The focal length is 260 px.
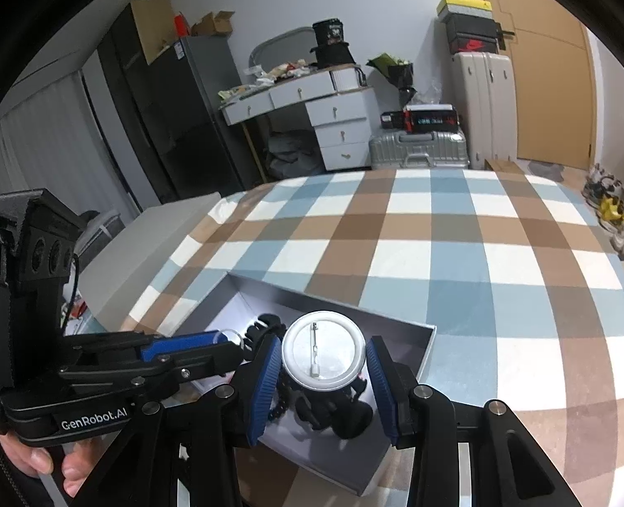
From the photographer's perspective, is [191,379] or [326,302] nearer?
[191,379]

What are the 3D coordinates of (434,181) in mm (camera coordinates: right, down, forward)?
(205, -126, 388)

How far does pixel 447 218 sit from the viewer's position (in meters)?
0.300

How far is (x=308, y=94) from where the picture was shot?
1.249 meters

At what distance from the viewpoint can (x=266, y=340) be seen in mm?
109

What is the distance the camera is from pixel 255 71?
1341 mm

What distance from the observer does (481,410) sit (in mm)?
60

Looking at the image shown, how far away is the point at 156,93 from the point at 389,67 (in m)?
1.765

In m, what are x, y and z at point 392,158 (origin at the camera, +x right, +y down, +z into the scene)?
(0.374, -0.459, 1.120)

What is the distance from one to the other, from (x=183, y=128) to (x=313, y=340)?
7.023 ft

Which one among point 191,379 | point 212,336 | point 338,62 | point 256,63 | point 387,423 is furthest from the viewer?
point 256,63

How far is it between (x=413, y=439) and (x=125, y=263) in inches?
20.99

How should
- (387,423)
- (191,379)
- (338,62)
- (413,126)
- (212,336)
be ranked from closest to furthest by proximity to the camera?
(387,423) → (191,379) → (212,336) → (413,126) → (338,62)

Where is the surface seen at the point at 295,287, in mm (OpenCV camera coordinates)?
(-18, 37, 280)

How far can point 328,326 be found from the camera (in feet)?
0.410

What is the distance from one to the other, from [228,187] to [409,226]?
73.76 inches

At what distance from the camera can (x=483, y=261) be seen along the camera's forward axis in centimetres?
22.6

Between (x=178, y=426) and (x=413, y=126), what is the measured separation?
123.2 cm

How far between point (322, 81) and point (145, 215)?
3.684 feet

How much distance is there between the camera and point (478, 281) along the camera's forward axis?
0.210 m

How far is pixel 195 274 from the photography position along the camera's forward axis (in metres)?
0.370

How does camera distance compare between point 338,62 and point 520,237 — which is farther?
point 338,62
